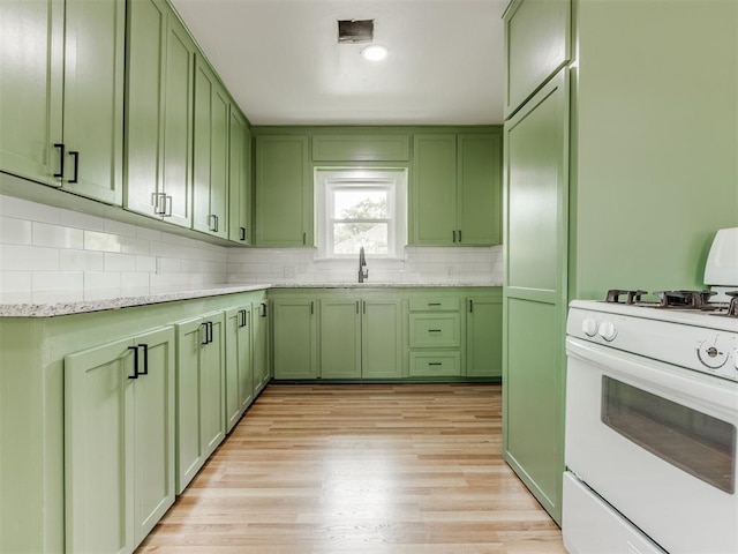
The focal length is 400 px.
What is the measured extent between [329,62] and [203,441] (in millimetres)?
2374

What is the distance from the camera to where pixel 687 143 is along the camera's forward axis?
1.49m

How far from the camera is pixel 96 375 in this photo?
1.15 meters

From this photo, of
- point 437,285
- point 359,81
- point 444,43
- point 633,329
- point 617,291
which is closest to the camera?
point 633,329

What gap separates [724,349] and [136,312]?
163 cm

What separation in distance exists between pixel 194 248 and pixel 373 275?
1.72 metres

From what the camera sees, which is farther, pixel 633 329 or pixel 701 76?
pixel 701 76

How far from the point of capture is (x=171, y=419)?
5.37 ft

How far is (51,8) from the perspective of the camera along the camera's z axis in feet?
4.04

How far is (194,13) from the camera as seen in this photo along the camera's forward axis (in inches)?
84.4

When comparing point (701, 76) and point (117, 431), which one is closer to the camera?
point (117, 431)

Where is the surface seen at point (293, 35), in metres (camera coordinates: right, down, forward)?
(-0.44, -1.40, 2.34)

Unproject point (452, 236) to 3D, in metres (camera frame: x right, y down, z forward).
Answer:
(0.81, -0.40, 3.91)

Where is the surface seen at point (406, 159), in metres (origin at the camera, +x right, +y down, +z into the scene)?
(0.36, -1.12, 3.85)

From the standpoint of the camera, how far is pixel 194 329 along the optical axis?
1.86 meters

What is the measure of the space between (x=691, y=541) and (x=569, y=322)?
27.0 inches

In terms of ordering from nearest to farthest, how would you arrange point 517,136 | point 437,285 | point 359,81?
point 517,136 → point 359,81 → point 437,285

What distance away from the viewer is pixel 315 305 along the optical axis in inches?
142

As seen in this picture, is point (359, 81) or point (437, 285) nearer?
point (359, 81)

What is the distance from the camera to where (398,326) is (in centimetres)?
363

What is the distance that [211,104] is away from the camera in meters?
2.72

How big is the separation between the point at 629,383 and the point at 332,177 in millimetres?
3445

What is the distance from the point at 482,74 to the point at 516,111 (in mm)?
996
